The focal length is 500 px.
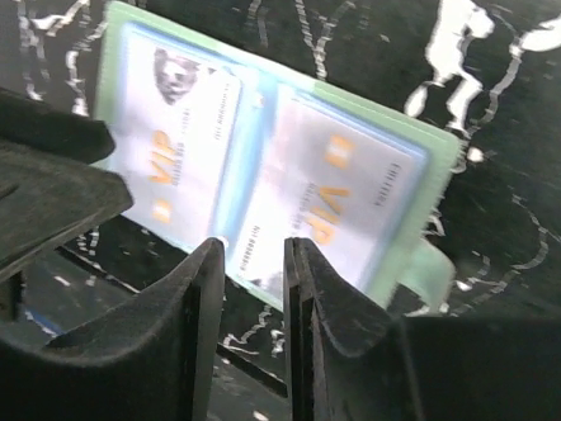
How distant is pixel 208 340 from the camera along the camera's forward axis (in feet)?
0.390

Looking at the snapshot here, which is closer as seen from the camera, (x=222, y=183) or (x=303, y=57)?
(x=303, y=57)

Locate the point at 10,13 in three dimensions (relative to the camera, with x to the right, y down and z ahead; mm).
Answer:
(-139, -102, 251)

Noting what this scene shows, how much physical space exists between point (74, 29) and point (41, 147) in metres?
0.070

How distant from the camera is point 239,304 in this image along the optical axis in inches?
9.76

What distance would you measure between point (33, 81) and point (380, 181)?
0.635 feet

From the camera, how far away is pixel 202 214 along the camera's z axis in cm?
22.5

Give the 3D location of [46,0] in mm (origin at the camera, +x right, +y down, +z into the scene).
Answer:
(-114, -102, 236)

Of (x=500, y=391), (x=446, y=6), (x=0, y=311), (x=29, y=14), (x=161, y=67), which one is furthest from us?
(x=0, y=311)

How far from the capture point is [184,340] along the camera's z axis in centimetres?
8.5

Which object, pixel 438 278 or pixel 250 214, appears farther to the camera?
pixel 250 214

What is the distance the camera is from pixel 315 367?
0.069m

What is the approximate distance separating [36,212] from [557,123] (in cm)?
16.4

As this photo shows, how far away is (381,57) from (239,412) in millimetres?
206

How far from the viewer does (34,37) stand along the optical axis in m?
0.249

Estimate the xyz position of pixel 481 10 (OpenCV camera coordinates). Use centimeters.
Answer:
(6.3, -6.3, 15.4)

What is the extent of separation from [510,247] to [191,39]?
14.8 centimetres

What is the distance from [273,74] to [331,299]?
0.396ft

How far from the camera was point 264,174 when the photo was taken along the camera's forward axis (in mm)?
202

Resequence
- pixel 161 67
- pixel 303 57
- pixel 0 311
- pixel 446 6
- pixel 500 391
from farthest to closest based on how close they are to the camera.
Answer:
pixel 0 311, pixel 161 67, pixel 303 57, pixel 446 6, pixel 500 391

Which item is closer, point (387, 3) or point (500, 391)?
point (500, 391)

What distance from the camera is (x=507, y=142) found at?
0.164 m

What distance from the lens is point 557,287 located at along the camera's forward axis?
17.4cm
